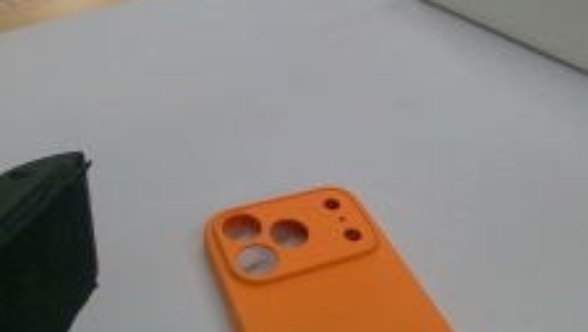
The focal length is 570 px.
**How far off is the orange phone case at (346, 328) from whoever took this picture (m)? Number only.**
0.214

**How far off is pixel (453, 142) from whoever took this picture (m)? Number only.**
0.329

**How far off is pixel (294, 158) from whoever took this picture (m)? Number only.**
0.306

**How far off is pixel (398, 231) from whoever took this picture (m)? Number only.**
0.271

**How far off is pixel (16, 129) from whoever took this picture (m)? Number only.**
0.304

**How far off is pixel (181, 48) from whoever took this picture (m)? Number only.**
0.385

